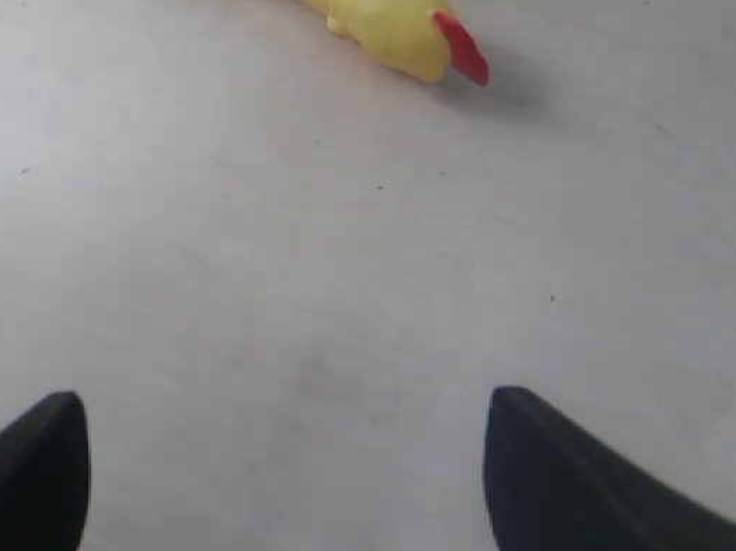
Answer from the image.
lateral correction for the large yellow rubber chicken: right by 5 cm
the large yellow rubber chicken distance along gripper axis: 20 cm
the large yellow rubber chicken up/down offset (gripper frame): up by 6 cm
